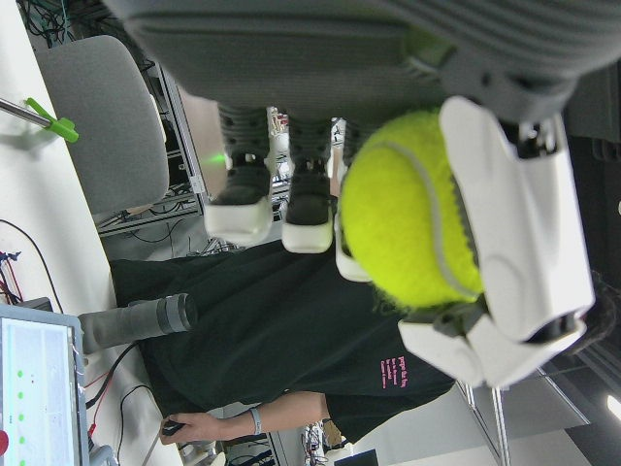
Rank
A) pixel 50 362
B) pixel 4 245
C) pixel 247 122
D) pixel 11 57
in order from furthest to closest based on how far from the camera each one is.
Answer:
pixel 11 57 → pixel 4 245 → pixel 50 362 → pixel 247 122

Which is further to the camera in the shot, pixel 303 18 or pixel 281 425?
pixel 281 425

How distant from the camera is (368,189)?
5.49 inches

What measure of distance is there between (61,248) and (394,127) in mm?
957

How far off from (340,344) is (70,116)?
0.942 meters

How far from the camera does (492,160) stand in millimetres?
81

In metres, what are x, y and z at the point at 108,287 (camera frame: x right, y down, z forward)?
(-0.484, 0.135, 1.065)

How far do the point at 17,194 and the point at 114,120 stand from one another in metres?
0.481

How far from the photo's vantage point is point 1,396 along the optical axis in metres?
0.568

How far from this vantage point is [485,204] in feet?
0.287

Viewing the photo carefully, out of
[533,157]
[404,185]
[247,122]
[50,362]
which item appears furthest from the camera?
[50,362]

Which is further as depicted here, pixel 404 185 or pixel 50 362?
pixel 50 362

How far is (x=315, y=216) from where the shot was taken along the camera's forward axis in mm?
208

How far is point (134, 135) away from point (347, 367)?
0.865 metres

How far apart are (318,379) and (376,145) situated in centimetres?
110.9

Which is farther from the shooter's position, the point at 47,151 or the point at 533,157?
the point at 47,151

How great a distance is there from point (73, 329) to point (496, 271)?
0.799 m

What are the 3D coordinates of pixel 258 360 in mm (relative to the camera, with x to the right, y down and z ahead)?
(-132, 320, 1106)

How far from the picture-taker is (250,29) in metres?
0.081

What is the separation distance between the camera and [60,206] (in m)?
0.947

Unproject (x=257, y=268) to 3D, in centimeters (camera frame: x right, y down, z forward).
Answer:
(-13.6, 9.3, 111.8)

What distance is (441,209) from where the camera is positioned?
12.8 centimetres

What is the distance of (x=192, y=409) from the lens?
3.860 feet
